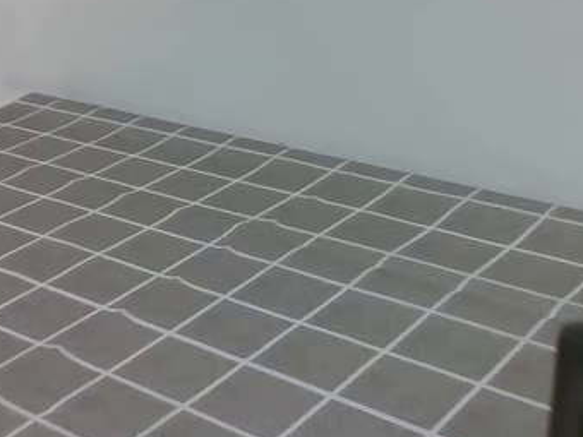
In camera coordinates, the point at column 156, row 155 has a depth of 69.7 centimetres.
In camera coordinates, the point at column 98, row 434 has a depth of 41.8 centimetres.
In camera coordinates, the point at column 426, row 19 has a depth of 58.8 centimetres.
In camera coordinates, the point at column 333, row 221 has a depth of 58.0 centimetres.
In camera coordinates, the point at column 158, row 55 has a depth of 74.1 centimetres.
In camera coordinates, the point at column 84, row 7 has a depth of 76.9 centimetres.
